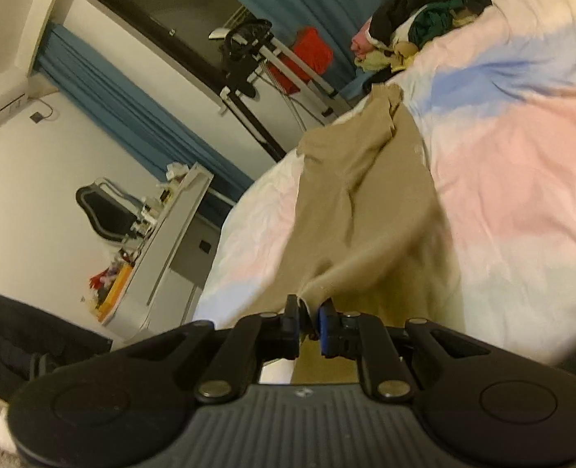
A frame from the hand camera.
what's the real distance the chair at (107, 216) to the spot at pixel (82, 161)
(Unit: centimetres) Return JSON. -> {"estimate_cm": 46.3}
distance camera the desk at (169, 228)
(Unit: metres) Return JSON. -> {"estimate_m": 1.583}
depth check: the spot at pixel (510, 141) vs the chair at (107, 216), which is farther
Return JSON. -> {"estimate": "chair at (107, 216)"}
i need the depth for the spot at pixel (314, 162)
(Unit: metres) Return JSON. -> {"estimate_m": 0.618}
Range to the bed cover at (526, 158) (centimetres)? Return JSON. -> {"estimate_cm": 26.4}
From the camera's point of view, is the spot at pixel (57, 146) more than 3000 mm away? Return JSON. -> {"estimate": false}
